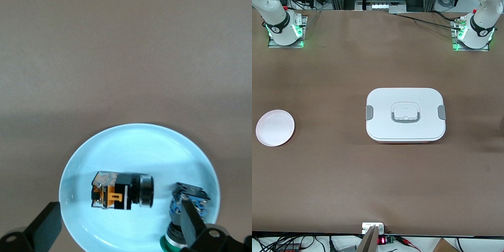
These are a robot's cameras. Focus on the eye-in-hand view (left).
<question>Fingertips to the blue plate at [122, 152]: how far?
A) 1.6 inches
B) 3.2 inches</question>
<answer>B</answer>
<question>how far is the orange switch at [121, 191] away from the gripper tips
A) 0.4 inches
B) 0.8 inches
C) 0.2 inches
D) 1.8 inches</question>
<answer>D</answer>
